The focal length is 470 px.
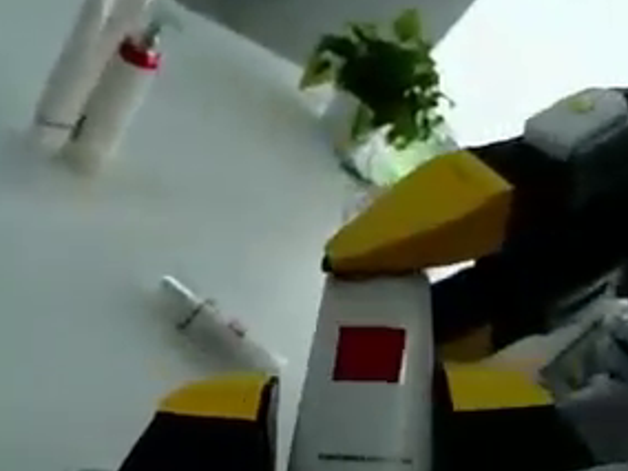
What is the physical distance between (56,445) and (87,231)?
19.6 centimetres

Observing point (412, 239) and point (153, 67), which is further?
point (153, 67)

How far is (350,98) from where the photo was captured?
3.591ft

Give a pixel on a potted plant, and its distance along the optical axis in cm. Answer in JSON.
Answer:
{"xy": [385, 78], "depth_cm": 108.3}

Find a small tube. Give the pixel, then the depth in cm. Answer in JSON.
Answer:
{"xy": [208, 321], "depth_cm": 35.4}

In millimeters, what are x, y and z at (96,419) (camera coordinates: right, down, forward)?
(-134, 117, 252)

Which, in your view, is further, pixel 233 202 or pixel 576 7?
pixel 576 7

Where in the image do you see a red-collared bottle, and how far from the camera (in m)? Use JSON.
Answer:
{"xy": [116, 96], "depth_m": 0.383}

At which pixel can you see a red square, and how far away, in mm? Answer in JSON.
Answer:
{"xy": [368, 354], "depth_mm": 99}

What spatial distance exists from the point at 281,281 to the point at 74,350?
0.896 feet

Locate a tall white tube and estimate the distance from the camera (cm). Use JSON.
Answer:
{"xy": [71, 56], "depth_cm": 33.3}

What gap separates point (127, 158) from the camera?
0.48m

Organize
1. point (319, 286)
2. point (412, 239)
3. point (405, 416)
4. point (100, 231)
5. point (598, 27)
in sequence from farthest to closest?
point (598, 27), point (319, 286), point (100, 231), point (412, 239), point (405, 416)

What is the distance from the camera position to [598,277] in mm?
144

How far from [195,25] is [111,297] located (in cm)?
102.1

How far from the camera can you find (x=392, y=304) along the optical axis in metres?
0.11

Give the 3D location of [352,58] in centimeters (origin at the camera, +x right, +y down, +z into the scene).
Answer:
(9.1, -43.1, 108.8)

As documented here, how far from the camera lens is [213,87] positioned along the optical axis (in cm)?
85.7

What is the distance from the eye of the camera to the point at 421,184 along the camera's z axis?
0.384ft

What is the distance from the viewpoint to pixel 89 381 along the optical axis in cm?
26.8

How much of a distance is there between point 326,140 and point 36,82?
75.6 cm

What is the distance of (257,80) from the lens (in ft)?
3.69
